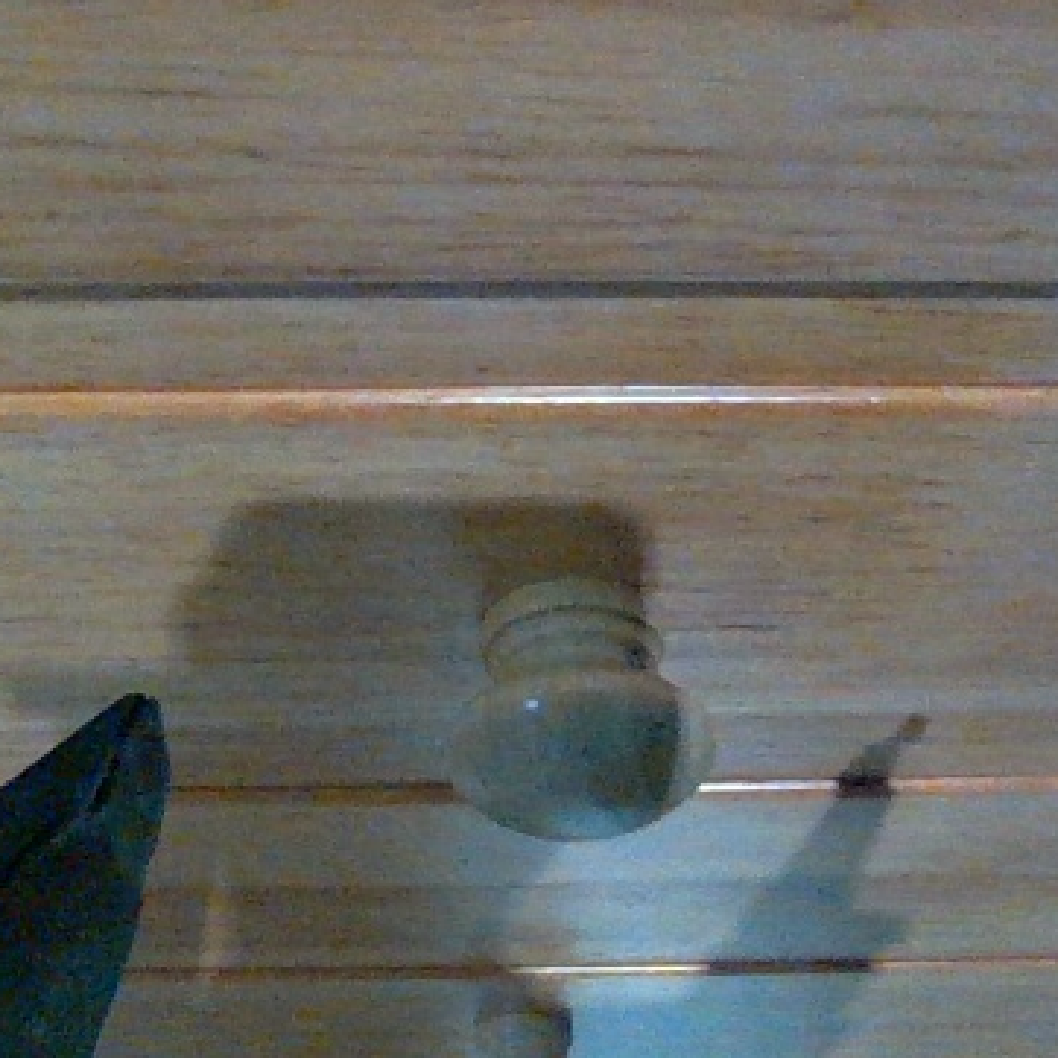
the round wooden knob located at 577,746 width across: 21 millimeters
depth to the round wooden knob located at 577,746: 102 millimeters
